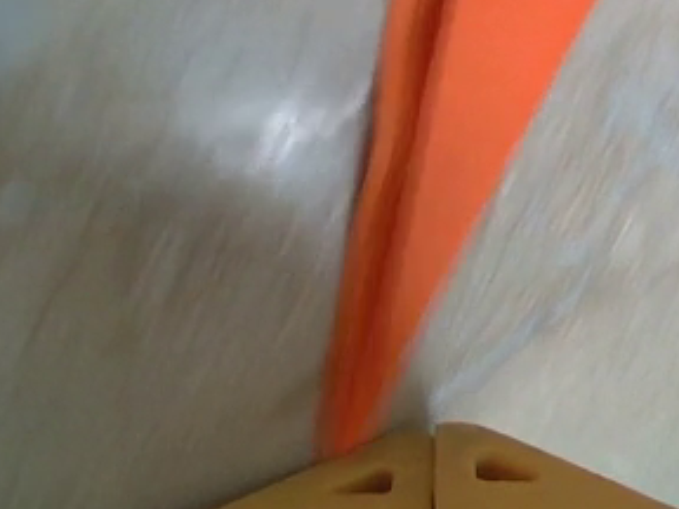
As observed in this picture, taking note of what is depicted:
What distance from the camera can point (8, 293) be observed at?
0.06 m

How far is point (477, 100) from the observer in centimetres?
7.8

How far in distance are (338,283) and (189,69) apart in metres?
0.03

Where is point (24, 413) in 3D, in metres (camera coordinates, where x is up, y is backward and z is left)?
(-0.011, -0.067, 0.022)

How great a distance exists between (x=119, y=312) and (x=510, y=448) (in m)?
0.04

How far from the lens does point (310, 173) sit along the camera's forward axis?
7.2cm

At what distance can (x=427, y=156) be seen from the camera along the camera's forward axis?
77mm

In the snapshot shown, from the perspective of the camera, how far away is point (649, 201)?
4.00 inches

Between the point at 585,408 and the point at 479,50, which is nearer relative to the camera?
the point at 479,50

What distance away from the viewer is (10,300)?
0.206 feet

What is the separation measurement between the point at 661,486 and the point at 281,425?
0.247 feet

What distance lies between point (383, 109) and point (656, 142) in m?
0.04

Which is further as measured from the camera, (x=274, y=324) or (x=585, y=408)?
(x=585, y=408)

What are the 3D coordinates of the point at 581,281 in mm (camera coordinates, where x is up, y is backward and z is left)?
(-3, -100, -27)

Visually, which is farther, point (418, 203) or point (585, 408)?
point (585, 408)

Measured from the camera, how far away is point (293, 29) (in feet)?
0.21

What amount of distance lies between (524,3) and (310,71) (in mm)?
22

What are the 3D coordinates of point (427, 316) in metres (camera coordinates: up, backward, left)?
(-0.006, -0.087, -0.008)

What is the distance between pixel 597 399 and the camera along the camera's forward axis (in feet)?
0.37

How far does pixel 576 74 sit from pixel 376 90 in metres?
0.02

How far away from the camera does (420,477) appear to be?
0.08 m
